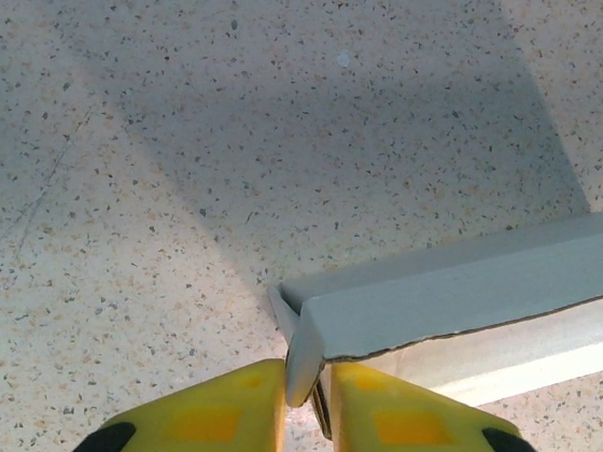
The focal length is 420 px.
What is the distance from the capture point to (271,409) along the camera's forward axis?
70 mm

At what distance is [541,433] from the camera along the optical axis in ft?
0.80

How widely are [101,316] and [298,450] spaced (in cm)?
12.7

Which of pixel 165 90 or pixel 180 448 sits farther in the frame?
pixel 165 90

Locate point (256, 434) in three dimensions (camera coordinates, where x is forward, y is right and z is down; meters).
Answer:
(0.061, -0.007, 0.031)

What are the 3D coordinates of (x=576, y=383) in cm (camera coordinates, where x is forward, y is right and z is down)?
(24.7, 16.5, 9.4)

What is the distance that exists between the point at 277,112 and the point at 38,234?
0.14 meters

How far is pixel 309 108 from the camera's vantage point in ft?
0.77

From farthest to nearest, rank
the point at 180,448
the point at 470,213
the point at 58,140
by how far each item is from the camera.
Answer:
the point at 470,213 > the point at 58,140 > the point at 180,448

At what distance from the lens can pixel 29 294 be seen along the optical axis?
21.3 cm

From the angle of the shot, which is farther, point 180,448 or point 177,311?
point 177,311

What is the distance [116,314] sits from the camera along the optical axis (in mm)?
217

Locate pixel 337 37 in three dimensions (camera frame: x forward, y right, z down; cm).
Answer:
(23.9, 2.1, -10.8)

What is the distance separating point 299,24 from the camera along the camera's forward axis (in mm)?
237

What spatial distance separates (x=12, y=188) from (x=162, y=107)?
0.286 ft

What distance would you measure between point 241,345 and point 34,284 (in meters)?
0.11

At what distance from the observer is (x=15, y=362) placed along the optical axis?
0.21m

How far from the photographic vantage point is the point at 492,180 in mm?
247

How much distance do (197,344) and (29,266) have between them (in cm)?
9.5

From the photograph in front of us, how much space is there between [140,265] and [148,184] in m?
0.04

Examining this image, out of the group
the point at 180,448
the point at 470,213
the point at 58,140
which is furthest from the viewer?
the point at 470,213

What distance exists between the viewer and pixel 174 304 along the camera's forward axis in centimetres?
22.1

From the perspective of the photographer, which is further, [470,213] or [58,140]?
[470,213]
